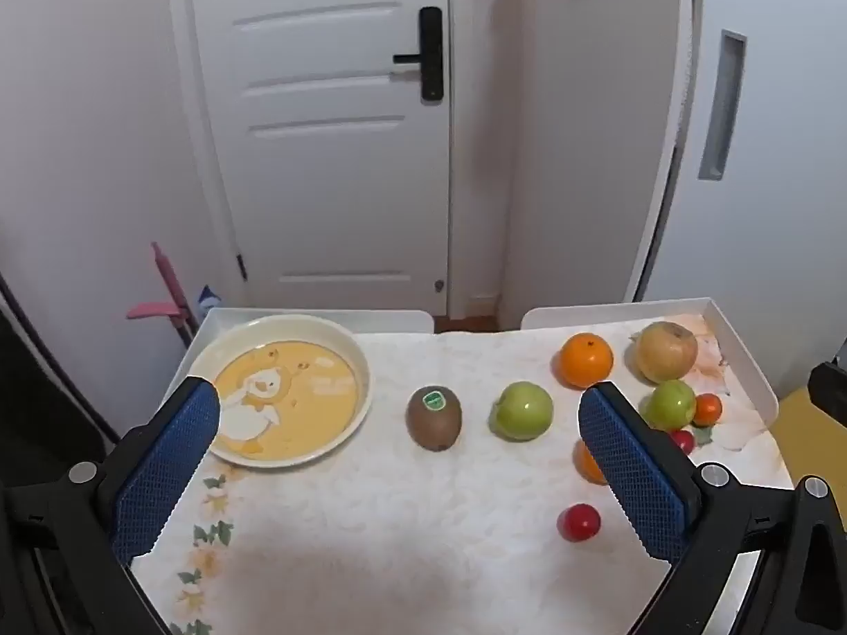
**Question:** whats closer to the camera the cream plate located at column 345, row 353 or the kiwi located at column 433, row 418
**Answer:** Pretty sure it's the kiwi.

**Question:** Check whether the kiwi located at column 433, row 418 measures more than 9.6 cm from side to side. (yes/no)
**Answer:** No.

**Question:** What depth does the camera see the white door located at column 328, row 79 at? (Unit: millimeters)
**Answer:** I'd estimate 1121 mm.

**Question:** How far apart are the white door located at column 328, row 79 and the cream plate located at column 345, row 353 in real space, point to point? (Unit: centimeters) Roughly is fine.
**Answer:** I'd say 92 cm.

